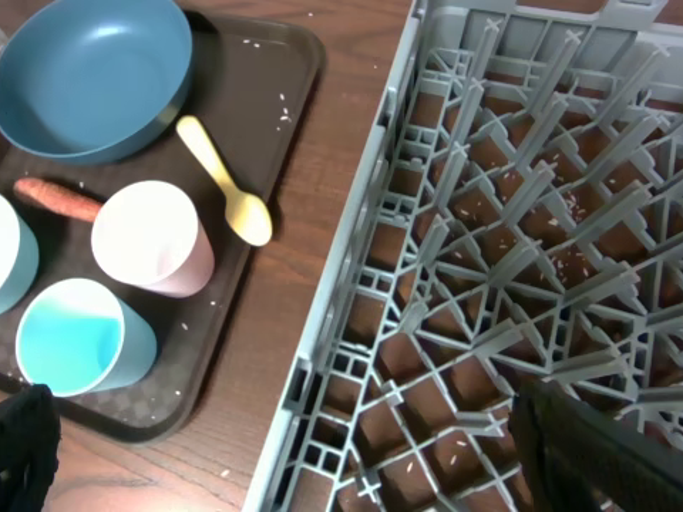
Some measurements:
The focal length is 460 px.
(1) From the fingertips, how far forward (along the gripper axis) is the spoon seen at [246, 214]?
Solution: The approach-axis offset between the TCP and the spoon seen at [246, 214] is 29.0 centimeters.
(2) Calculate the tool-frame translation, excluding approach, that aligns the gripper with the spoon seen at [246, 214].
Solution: The in-plane displacement from the gripper axis to the spoon seen at [246, 214] amounts to 2.6 centimeters left and 5.8 centimeters down.
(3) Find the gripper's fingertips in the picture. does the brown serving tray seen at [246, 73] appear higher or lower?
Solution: The brown serving tray seen at [246, 73] is higher in the picture.
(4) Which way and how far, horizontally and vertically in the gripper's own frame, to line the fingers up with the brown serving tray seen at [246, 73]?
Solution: The in-plane displacement from the gripper axis to the brown serving tray seen at [246, 73] amounts to 3.2 centimeters left and 4.4 centimeters up.
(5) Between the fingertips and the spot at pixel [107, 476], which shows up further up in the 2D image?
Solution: The fingertips are further up in the 2D image.
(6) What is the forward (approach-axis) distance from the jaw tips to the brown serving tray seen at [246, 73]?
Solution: The fingertips would come level with the brown serving tray seen at [246, 73] after a forward move of 42.0 centimeters.
